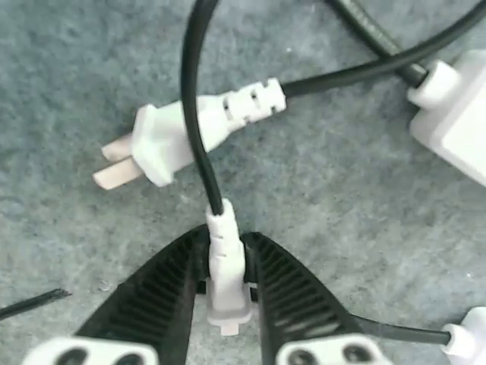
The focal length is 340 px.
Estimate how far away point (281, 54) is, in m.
0.099
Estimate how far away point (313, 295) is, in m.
0.095
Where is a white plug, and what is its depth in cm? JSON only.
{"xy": [225, 285], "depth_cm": 10.6}
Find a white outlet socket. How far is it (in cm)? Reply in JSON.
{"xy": [456, 125], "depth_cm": 9.1}
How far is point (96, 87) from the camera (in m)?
0.101
